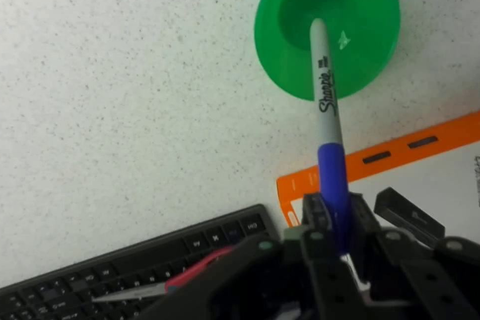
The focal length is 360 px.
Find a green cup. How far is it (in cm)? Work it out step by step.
Pixel: (361, 15)
Endpoints: (255, 47), (394, 47)
Apparent size = 394 − 255 = 139 px
Physical size ≈ 8.9 cm
Depth = focal length × physical size ÷ apparent size = 360 × 8.9 ÷ 139 = 23.1 cm
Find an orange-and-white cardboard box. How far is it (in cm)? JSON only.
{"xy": [454, 167], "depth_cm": 27.9}
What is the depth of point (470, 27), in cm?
27.0
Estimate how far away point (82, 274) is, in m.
0.385
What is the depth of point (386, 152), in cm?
30.2
